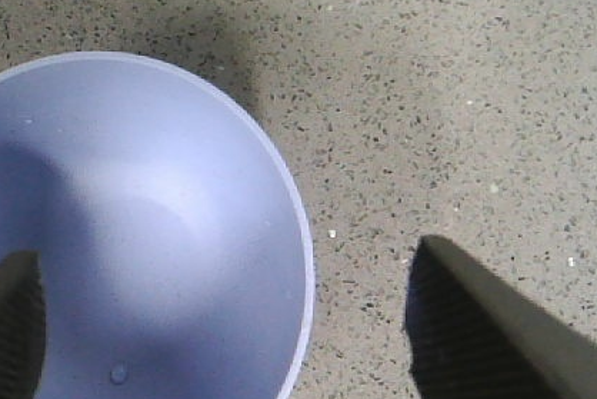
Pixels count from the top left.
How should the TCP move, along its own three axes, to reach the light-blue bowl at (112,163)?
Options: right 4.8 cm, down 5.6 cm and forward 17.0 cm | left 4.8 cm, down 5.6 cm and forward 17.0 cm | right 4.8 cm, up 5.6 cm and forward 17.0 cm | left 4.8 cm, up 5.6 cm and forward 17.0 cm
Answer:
left 4.8 cm, down 5.6 cm and forward 17.0 cm
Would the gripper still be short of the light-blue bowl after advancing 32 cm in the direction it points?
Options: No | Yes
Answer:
No
